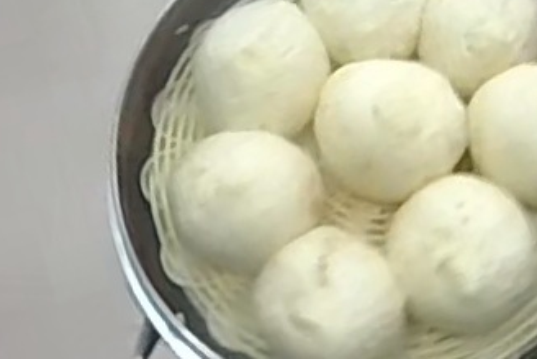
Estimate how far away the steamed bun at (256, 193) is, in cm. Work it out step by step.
Edge pixels: (168, 197), (324, 197)
Real size ~ 5.4 cm
Size in the image = 324 - 168 = 156 px
Focal length ~ 960 px
Depth = focal length * real size / size in the image = 960 * 5.4 / 156 = 33.2 cm
